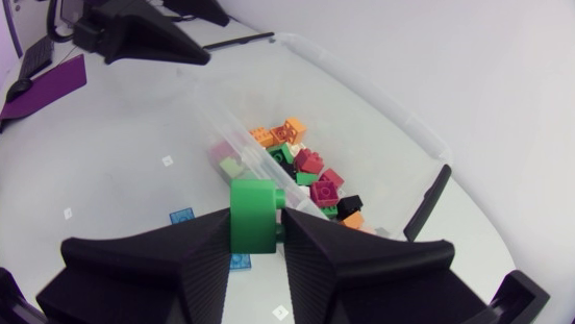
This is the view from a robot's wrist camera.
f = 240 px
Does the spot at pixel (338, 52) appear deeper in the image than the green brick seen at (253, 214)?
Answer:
yes
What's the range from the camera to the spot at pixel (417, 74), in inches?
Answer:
about 17.2 inches
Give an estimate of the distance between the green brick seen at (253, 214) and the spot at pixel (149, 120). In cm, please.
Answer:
about 39.4 centimetres
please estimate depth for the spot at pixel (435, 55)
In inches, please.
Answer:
about 15.1 inches
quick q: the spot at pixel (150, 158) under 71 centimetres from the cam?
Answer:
yes
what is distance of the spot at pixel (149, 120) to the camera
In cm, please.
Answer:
about 39.1 centimetres
